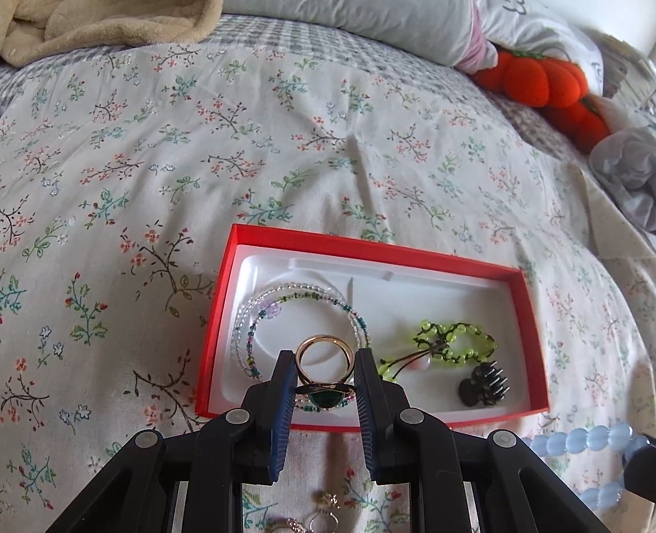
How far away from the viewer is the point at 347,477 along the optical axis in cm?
14.3

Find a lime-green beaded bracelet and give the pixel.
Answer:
[455, 341]

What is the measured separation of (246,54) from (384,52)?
0.329 metres

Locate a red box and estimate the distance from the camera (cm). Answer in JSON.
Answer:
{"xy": [529, 324], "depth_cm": 15.6}

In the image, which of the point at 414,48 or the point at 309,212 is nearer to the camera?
the point at 309,212

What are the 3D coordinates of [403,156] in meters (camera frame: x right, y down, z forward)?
(0.089, -0.142, 0.332)

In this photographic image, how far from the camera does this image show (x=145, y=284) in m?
0.167

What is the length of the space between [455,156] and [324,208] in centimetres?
23.2

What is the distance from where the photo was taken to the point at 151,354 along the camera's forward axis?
14.7 cm

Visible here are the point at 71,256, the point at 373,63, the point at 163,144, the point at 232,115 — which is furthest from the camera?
the point at 373,63

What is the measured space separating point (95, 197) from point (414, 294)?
25.1 cm

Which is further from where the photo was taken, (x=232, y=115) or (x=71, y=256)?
(x=232, y=115)

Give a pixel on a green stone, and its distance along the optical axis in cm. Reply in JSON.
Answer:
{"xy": [326, 397], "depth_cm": 11.4}

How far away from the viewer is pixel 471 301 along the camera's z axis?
170 millimetres

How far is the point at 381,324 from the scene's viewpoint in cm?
15.7

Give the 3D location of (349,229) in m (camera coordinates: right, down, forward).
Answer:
(0.015, -0.035, 0.226)

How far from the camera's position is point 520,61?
19.39 inches

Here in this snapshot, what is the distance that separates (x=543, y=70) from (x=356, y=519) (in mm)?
887

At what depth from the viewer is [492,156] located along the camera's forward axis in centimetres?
36.1

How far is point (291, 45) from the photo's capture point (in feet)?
1.095
